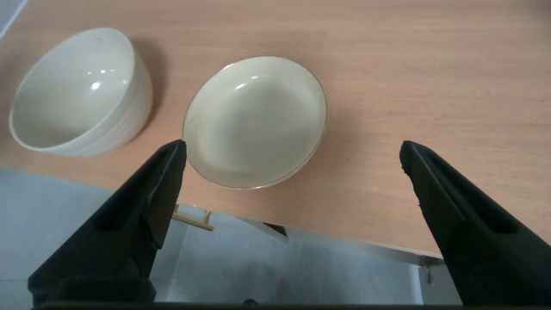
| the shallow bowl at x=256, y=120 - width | 13.3 centimetres |
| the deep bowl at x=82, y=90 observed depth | 32.5 centimetres |
